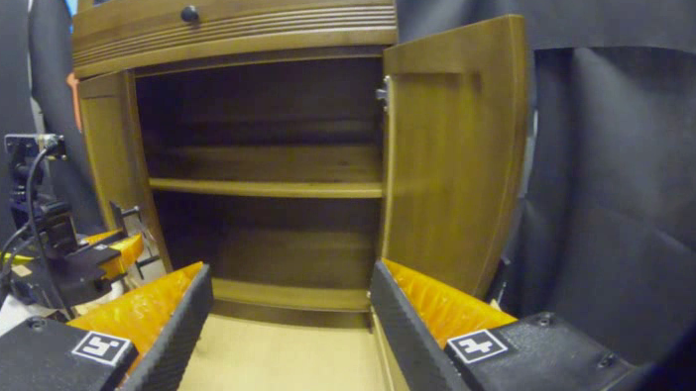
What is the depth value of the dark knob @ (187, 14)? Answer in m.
0.307

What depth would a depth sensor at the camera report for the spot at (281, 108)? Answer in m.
0.723

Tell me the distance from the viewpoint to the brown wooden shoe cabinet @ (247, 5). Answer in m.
0.315

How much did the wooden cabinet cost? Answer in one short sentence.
I can't tell the cabinet's price from the photo.

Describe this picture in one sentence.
A gripper with black and orange fingers faces an empty brown wooden cabinet with its doors open, with dark fabric hanging around it.

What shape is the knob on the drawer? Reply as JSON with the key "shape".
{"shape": "round"}

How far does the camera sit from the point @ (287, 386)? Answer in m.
0.463

